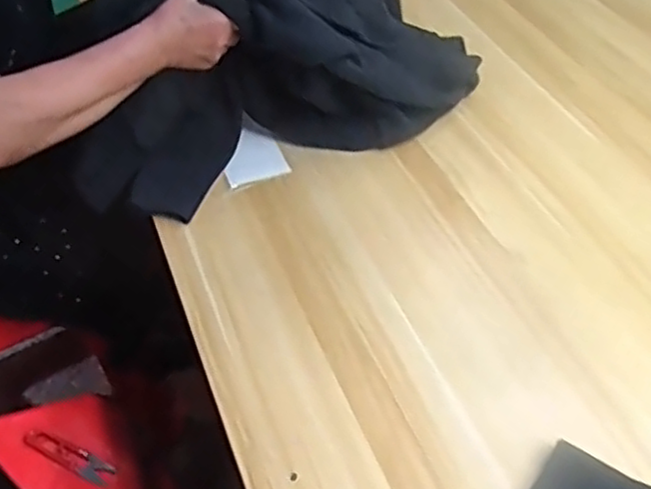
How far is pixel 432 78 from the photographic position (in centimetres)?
86.3

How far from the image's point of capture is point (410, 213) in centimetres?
77.6

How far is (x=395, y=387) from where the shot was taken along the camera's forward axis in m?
0.644

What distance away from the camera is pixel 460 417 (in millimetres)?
630

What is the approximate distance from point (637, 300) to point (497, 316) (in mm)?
138

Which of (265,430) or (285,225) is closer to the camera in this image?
(265,430)

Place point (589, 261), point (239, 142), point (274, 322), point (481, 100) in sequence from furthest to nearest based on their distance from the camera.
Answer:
point (481, 100), point (239, 142), point (589, 261), point (274, 322)

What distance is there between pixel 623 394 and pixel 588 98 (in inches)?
17.70

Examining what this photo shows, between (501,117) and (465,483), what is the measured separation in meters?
0.474

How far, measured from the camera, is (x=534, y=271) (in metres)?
0.728

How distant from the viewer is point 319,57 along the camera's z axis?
722 mm

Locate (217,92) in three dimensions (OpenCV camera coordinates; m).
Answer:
(-0.125, -0.175, 0.797)

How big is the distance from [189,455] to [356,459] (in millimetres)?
805

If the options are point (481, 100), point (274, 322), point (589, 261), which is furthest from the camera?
point (481, 100)

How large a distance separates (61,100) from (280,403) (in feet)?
1.090

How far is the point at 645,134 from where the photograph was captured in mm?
893

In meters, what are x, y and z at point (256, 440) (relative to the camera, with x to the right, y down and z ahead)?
(-0.059, 0.164, 0.601)

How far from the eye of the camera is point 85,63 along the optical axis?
0.636m

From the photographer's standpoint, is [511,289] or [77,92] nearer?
[77,92]

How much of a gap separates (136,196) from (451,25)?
522 mm

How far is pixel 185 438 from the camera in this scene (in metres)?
1.314

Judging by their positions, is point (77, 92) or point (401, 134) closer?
point (77, 92)

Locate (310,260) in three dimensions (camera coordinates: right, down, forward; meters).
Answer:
(-0.016, 0.016, 0.721)
